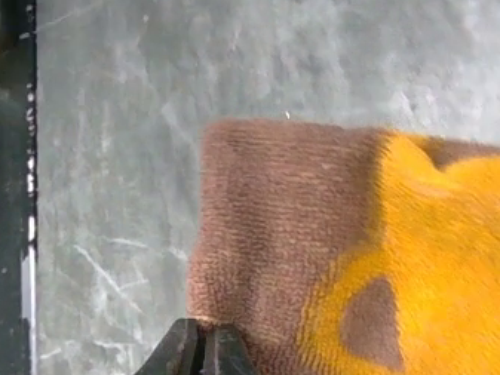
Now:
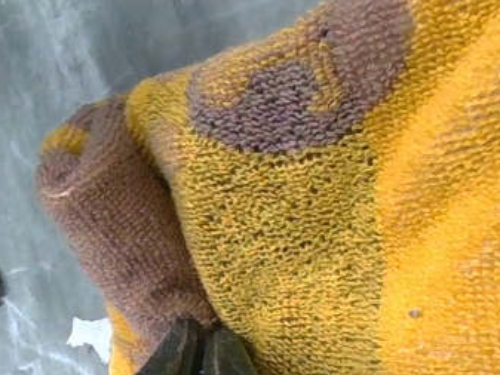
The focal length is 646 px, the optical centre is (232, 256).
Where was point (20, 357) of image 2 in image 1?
[100, 332]
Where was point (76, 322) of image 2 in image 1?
hidden
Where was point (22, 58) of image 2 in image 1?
[217, 22]
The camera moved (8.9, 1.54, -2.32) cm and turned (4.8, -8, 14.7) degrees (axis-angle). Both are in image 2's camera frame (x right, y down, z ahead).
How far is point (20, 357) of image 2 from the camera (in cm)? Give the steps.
In image 1: (100, 332)
Lens distortion: small
Corrected for the turn = (100, 332) rotated by (-4.8, 8, -14.7) degrees = (220, 405)
Parallax in x = 220 - 20 = 200 px
Pixels from centre = 220 - 232 = -12 px
Depth = (focal length * move right - pixels from centre * move ahead) / parallax = (646 * 8.9 - (-12) * (-2.32)) / 200 = (5749.4 - 27.84) / 200 = 5721.56 / 200 = 28.6 cm
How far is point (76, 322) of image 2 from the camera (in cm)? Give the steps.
In image 1: hidden, so can't triangulate
Depth ≈ 23.6 cm
